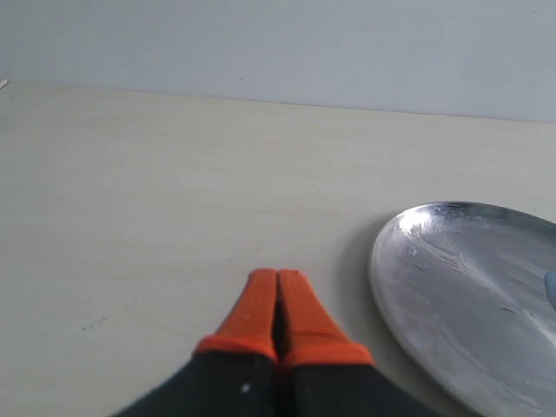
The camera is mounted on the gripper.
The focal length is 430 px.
- proximity winner the spot at pixel x=430, y=48 vs the spot at pixel x=31, y=204: spot at pixel x=31, y=204
- camera-nearest of the spot at pixel x=369, y=183 and the spot at pixel x=513, y=24: spot at pixel x=369, y=183
- steel plate (x, y): x=460, y=296
